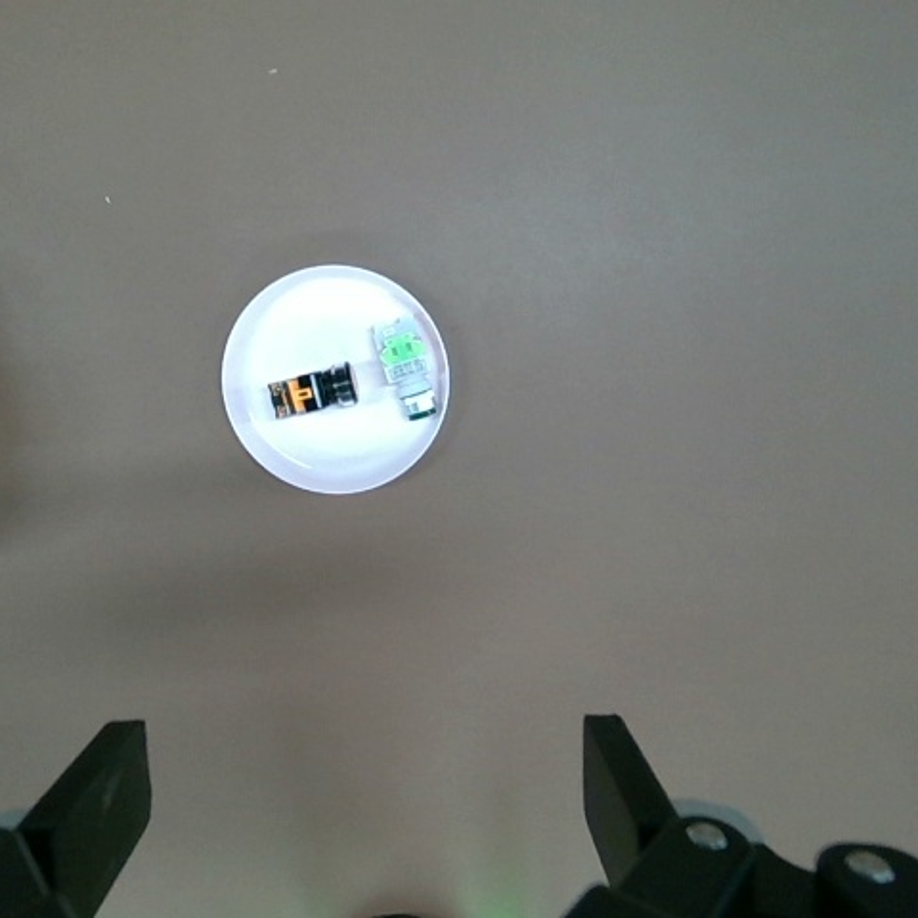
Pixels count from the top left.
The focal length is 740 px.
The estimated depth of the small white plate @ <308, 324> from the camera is 60.4 cm.
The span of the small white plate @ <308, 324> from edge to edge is 18.3 cm.
